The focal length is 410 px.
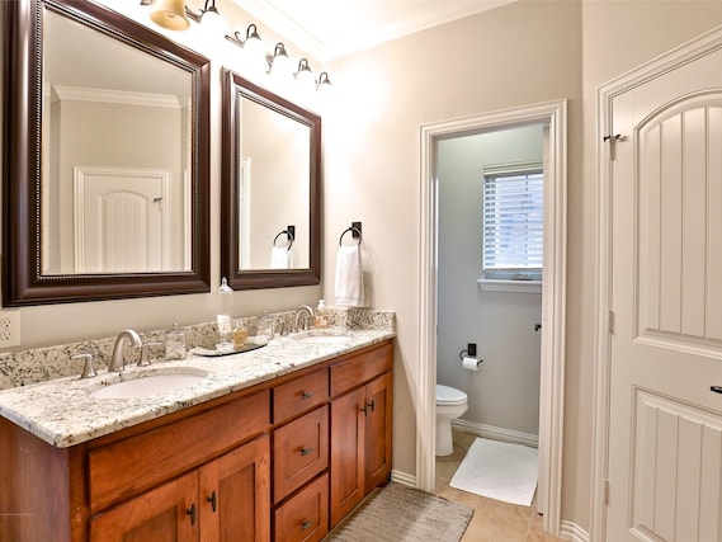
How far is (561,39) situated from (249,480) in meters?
2.34

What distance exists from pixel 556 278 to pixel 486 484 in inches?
51.8

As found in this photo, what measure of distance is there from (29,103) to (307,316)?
1604 millimetres

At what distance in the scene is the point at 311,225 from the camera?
2.56m

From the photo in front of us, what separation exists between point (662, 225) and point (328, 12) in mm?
1912

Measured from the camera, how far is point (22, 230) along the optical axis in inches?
50.6

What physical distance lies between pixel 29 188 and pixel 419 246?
175 centimetres

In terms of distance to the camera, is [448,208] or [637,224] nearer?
[637,224]

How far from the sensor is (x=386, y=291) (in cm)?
245

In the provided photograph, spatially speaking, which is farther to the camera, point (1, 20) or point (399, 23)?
point (399, 23)

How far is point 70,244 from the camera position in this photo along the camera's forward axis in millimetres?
1430

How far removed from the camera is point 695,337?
4.85 ft

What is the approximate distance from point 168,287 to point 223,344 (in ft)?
1.20

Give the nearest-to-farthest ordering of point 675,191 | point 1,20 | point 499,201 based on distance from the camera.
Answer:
point 1,20, point 675,191, point 499,201

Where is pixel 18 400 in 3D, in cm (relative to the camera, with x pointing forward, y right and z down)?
(115, -99, 37)

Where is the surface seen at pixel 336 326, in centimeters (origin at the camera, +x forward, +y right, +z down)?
(254, -15, 34)

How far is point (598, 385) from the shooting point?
183 cm

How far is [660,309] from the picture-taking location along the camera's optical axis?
159 cm

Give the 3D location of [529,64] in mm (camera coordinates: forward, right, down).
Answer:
(2070, 831, -1023)

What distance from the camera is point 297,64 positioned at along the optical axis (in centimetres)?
244

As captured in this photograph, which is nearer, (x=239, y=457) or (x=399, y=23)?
(x=239, y=457)

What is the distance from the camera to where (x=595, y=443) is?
184 cm

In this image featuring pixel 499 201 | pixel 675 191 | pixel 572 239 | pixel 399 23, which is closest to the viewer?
pixel 675 191
